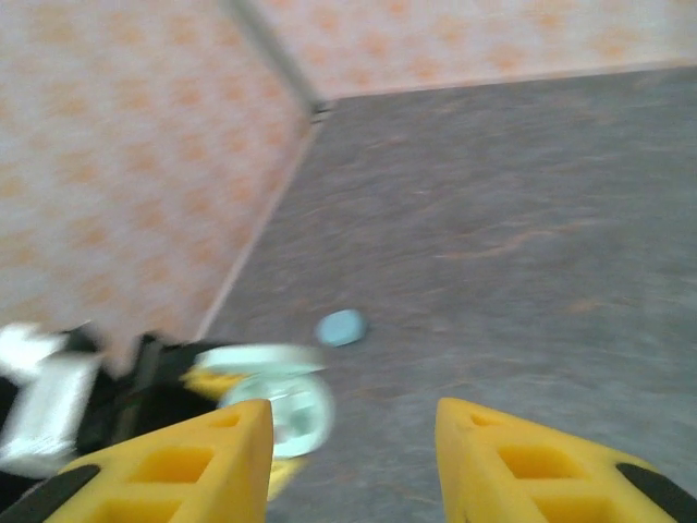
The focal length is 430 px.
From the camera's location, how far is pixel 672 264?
42.4 centimetres

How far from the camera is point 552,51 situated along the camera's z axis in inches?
23.59

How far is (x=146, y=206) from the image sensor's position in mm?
708

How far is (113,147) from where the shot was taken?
25.79 inches

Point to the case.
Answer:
[278, 409]

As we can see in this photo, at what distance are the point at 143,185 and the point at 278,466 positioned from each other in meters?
0.620

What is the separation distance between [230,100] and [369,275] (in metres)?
0.451

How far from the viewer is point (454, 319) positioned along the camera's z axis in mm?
511

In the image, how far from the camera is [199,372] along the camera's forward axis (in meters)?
0.234

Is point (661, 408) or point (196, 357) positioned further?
point (661, 408)

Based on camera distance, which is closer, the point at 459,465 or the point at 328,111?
the point at 459,465

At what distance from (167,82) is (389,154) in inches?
15.27

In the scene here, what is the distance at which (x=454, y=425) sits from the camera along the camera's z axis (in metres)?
0.078

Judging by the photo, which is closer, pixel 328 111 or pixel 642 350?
pixel 642 350

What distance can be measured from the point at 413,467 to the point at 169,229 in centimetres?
55.8

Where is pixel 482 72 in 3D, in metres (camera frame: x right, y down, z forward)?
(0.210, -0.299, 0.682)

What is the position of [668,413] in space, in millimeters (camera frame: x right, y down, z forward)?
(276, 136, 369)

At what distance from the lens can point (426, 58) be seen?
0.708 m
